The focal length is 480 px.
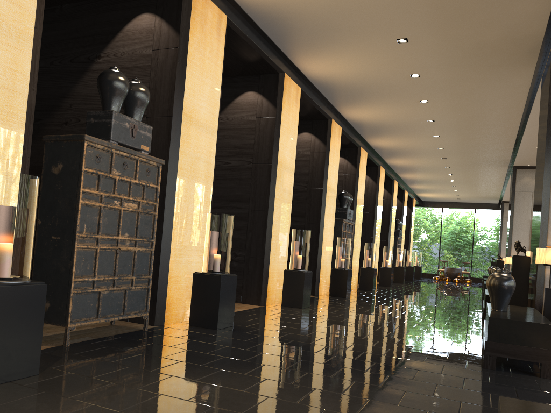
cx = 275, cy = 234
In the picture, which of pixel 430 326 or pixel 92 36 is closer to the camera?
pixel 92 36

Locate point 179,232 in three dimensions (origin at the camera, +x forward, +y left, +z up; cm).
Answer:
(588, 118, 3)

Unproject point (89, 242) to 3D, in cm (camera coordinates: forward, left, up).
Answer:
(448, 175, -7)

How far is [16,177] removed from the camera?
319 centimetres

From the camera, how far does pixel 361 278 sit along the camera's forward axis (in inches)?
547

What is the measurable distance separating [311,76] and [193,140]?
13.3ft

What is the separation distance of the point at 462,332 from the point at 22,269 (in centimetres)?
608

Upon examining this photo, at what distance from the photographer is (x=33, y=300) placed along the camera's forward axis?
3.30m

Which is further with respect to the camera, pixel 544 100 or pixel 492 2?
pixel 544 100

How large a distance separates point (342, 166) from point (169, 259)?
9.15 metres

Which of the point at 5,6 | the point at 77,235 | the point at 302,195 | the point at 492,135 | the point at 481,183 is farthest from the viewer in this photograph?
the point at 481,183

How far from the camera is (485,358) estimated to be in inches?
187

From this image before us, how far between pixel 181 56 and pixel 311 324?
391cm

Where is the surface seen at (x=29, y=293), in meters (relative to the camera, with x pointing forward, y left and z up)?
(3.28, 1.69, -0.41)

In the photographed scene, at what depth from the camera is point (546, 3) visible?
6.02 metres

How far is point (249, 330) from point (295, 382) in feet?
7.05

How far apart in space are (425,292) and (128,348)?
12425 mm

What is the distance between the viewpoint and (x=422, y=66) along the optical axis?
8315mm

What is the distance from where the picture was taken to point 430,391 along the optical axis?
12.3 feet

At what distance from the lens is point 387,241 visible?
62.8ft

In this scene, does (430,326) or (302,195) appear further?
(302,195)

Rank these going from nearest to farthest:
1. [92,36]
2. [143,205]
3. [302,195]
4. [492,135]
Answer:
[143,205] < [92,36] < [302,195] < [492,135]

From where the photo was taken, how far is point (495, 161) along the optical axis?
15428 mm
